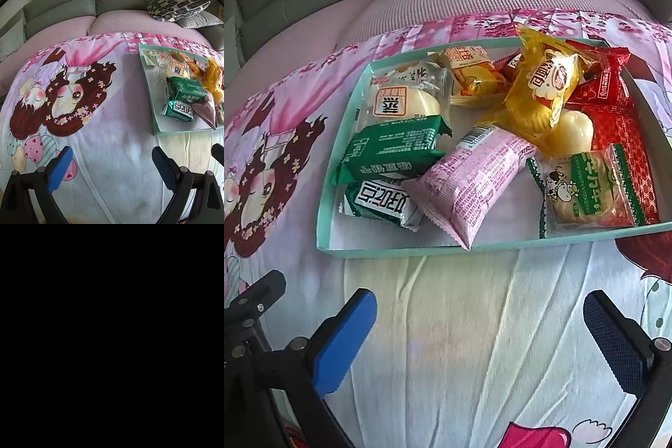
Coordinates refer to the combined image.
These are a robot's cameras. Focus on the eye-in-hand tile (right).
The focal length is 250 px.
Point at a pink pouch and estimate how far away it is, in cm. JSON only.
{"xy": [478, 179], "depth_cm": 14.9}
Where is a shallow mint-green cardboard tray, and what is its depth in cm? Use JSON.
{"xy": [555, 241], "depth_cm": 15.0}
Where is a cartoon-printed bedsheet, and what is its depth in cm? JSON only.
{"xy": [474, 317], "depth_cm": 16.0}
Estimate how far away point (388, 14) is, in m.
0.369
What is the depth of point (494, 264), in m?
0.173
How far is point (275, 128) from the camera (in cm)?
27.3
